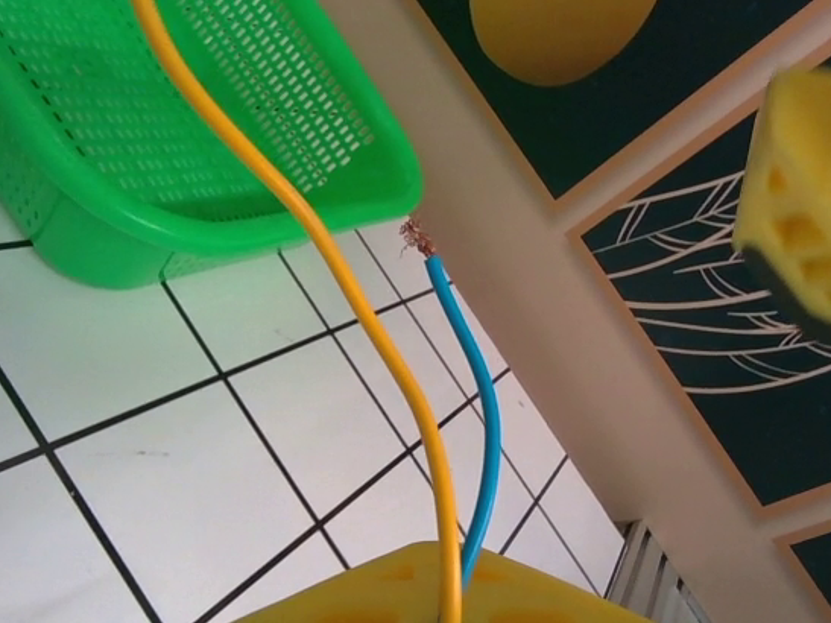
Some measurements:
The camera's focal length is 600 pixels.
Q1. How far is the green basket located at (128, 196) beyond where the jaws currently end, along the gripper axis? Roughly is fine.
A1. 6 inches

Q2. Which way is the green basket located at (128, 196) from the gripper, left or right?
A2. left

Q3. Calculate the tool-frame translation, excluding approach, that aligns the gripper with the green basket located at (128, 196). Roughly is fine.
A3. 5 inches to the left / 1 inch up

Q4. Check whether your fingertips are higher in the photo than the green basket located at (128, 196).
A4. no

